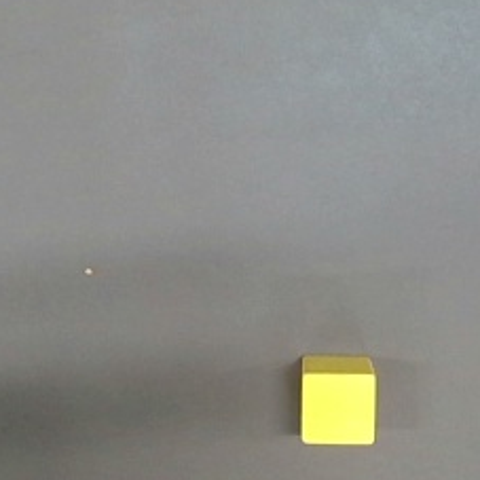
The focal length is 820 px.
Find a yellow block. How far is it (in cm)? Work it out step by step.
Pixel: (337, 381)
Edges: (338, 356), (338, 442)
Size in the image = 442 - 356 = 86 px
True size: about 5.9 cm
Depth = focal length * true size / size in the image = 820 * 5.9 / 86 = 56.3 cm
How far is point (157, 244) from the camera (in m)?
0.581
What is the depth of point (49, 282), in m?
0.585
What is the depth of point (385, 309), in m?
0.583
